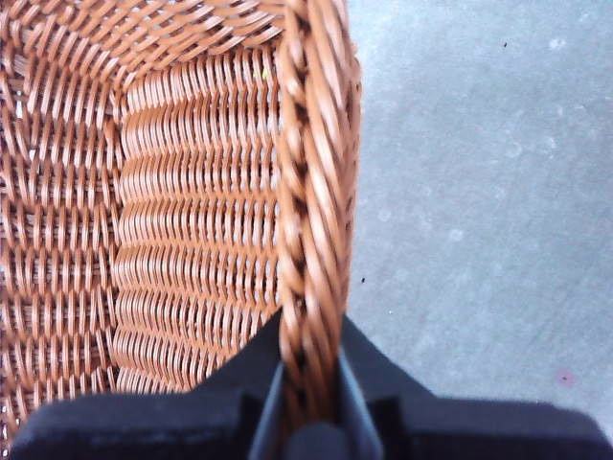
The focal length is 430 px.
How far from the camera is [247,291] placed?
0.19 m

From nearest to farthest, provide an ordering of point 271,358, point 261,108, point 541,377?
point 271,358 → point 261,108 → point 541,377

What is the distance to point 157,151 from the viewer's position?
23.3 cm

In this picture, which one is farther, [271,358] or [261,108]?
[261,108]

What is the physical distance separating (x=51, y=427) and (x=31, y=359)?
19.4cm

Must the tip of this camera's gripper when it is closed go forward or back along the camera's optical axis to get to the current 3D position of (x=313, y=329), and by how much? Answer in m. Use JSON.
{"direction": "back", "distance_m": 0.042}

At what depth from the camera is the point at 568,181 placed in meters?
0.33

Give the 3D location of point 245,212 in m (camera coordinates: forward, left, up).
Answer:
(0.198, 0.031, 0.008)

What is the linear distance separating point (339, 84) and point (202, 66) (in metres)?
0.14

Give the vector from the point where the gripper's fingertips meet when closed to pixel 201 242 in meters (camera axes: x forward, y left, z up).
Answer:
(0.072, 0.054, 0.019)

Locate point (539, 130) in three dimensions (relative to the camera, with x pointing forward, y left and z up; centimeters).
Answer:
(35.0, -18.2, 7.9)

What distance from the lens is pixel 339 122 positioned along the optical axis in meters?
0.09

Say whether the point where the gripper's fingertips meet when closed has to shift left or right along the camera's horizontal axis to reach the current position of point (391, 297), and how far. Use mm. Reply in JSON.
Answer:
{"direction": "right", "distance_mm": 64}

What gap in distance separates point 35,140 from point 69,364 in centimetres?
11.6

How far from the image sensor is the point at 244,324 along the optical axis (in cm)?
18.6

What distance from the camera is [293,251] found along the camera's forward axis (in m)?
0.10

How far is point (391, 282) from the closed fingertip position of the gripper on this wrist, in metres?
0.24

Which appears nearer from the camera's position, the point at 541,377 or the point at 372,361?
the point at 372,361

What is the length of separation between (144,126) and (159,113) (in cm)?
1.3

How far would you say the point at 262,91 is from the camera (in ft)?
0.64

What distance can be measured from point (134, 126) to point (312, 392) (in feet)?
0.67

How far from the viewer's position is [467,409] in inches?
2.28

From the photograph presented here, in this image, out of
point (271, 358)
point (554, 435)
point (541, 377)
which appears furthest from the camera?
point (541, 377)

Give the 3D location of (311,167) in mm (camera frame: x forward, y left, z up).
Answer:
(94, 1, 13)

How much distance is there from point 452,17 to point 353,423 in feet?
1.35

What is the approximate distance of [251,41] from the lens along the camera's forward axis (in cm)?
19.4
